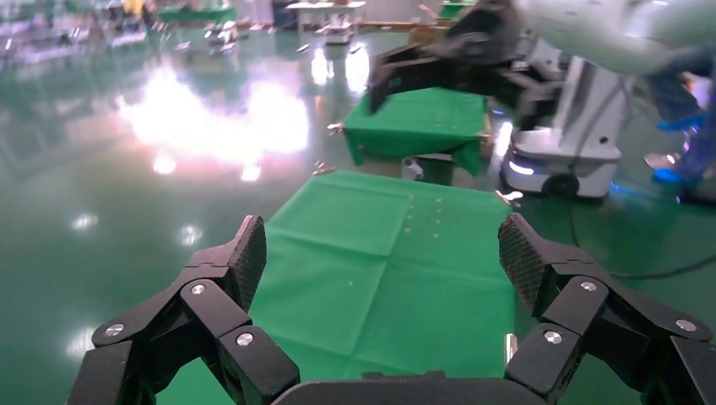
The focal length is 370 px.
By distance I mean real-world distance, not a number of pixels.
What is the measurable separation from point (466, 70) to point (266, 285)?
63.0cm

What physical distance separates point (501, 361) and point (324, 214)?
57.2 cm

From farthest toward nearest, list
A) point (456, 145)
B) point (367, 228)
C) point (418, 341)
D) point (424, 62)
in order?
point (456, 145)
point (367, 228)
point (418, 341)
point (424, 62)

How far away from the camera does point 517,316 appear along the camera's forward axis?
0.740 m

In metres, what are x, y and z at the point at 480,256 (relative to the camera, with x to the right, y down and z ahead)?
(0.296, 0.119, 0.891)

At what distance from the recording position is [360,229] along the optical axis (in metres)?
0.972

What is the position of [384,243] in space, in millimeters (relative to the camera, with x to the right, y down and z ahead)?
(65, 92, 923)

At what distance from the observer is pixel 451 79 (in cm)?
32.4

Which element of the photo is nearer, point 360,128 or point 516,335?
point 516,335

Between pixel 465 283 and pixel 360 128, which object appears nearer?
pixel 465 283

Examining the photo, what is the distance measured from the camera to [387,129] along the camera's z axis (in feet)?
5.769

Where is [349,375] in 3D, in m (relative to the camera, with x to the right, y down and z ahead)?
(-0.015, 0.284, 0.617)

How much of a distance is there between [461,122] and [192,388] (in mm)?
1682

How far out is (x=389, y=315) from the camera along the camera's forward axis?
0.727 metres

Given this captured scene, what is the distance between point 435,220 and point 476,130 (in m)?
0.959

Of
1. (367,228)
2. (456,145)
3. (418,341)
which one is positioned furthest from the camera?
(456,145)

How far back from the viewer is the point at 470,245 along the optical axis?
0.930 meters

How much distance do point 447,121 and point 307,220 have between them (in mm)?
1172

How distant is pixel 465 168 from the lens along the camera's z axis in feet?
5.949

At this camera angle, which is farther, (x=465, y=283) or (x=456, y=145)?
(x=456, y=145)

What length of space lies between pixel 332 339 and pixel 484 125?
60.07 inches

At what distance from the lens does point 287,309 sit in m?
0.737

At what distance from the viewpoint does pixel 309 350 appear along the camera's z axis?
25.85 inches
